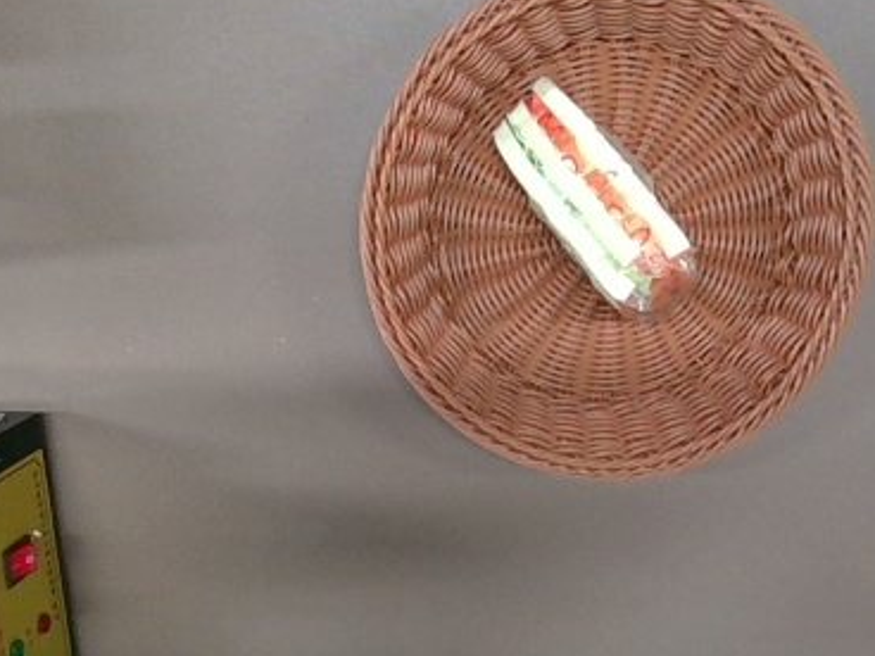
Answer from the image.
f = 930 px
the yellow panel depth from viewpoint:
0.594 m
the sandwich depth from viewpoint:
0.480 m
the round reddish-brown wicker basket depth from viewpoint:
0.590 m
the sandwich width (real):
0.051 m
